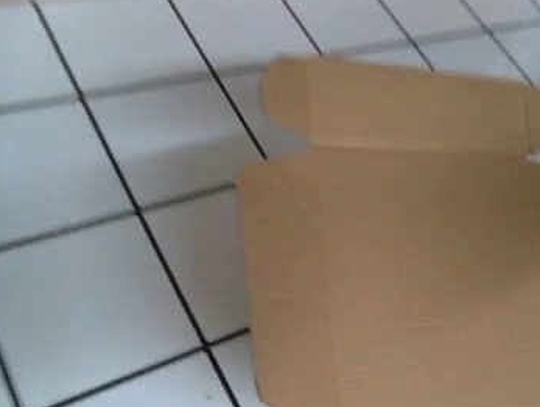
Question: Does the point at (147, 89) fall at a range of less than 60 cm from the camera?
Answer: yes

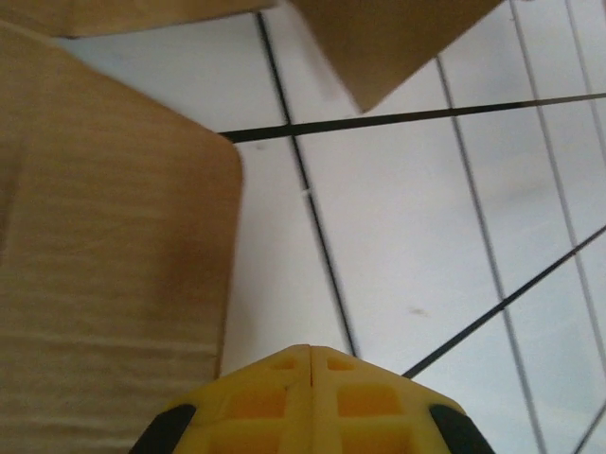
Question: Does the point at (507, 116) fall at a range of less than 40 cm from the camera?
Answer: yes

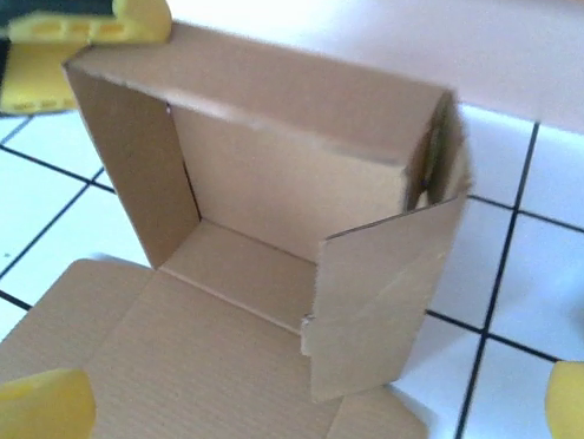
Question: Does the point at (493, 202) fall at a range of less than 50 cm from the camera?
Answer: yes

